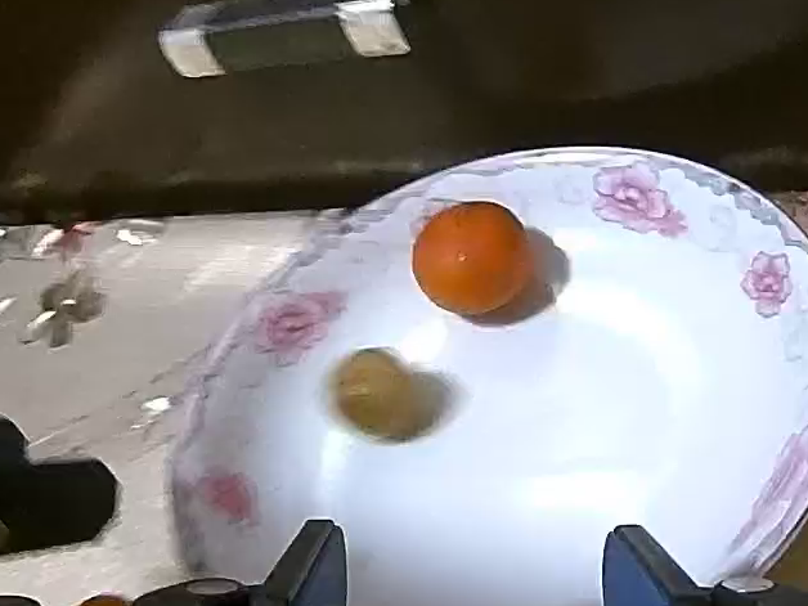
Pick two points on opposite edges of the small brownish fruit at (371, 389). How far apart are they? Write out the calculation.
Physical span ≈ 3.1 cm
Edges: (338, 366), (425, 426)
Apparent span = √((425 − 338)² + (426 − 366)²) = 106 px
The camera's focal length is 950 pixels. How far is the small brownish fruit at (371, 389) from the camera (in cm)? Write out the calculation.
Depth = focal length × physical span / apparent span = 950 × 3.1 / 106 = 27.8 cm
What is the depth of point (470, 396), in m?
0.276
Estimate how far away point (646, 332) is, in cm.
27.0
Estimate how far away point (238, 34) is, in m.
0.296
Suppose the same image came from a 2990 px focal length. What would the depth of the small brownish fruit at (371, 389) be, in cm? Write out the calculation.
Depth = focal length × physical span / apparent span = 2990 × 3.1 / 106 = 87.4 cm
